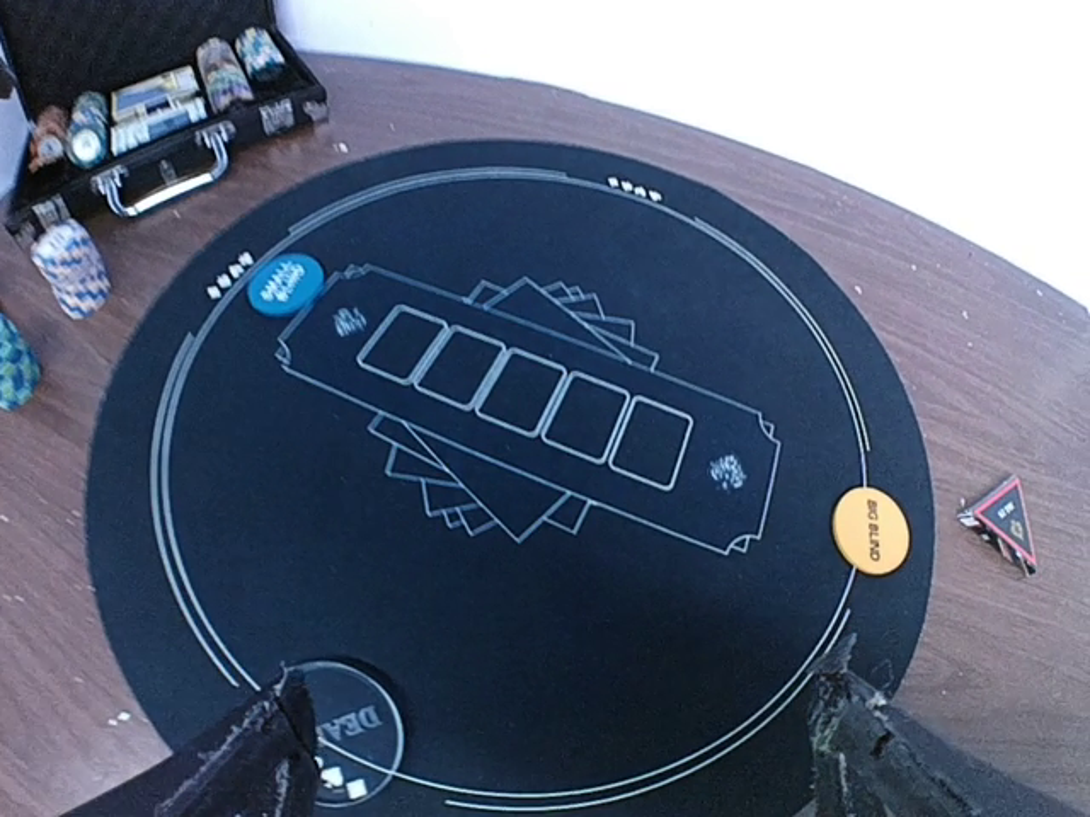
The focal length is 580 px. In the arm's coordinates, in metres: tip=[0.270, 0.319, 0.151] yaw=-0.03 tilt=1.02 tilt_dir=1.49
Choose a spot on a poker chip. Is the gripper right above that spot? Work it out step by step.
Poker chip: pixel (65, 256)
Spot straight below the gripper: (533, 738)
Error right in the picture ≈ -0.299 m
Error up in the picture ≈ 0.220 m
Picture right, in the arm's axes = (cos(yaw), sin(yaw)) = (cos(-0.03), sin(-0.03)) = (1.000, -0.030)
Picture up, in the arm's axes = (-sin(yaw), cos(yaw)) = (0.030, 1.000)
Move = error right * picture right + error up * picture up = -0.299 * (1.000, -0.030) + 0.220 * (0.030, 1.000) = (-0.292, 0.229) m
New position = tip + move = (0.270, 0.319) + (-0.292, 0.229) = (-0.022, 0.548) m
Distance to move = sqrt((-0.292)^2 + 0.229^2) = 0.371 m
Lined up (within 0.02 m)? 0.371 >= 0.02, so no
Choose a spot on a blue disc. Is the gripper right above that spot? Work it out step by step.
Blue disc: pixel (285, 285)
Spot straight below the gripper: (533, 738)
Error right in the picture ≈ -0.153 m
Error up in the picture ≈ 0.236 m
Picture right, in the arm's axes = (cos(yaw), sin(yaw)) = (cos(-0.03), sin(-0.03)) = (1.000, -0.030)
Picture up, in the arm's axes = (-sin(yaw), cos(yaw)) = (0.030, 1.000)
Move = error right * picture right + error up * picture up = -0.153 * (1.000, -0.030) + 0.236 * (0.030, 1.000) = (-0.146, 0.241) m
New position = tip + move = (0.270, 0.319) + (-0.146, 0.241) = (0.124, 0.560) m
Distance to move = sqrt((-0.146)^2 + 0.241^2) = 0.282 m
Lined up (within 0.02 m)? 0.282 >= 0.02, so no
